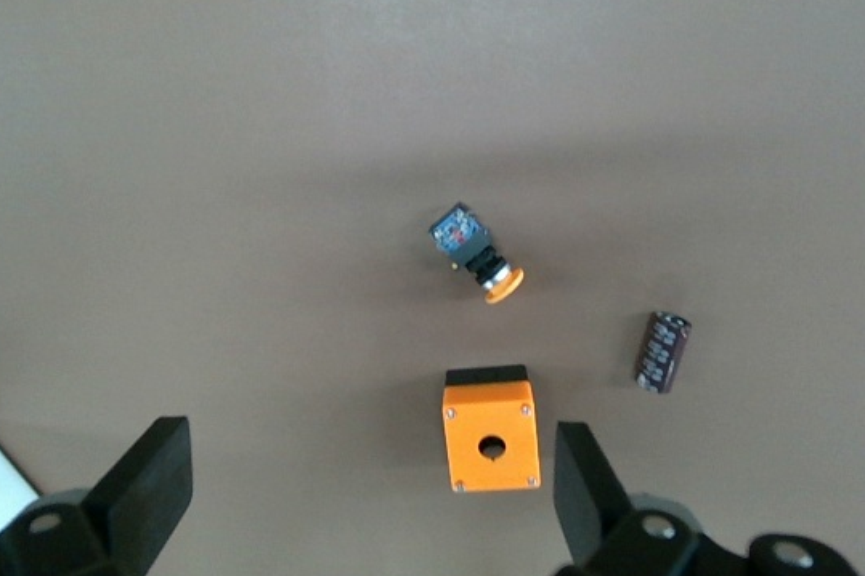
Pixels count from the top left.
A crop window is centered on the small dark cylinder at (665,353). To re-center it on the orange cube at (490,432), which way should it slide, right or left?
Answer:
left
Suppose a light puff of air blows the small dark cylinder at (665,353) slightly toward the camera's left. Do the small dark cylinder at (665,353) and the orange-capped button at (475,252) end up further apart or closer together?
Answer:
closer together
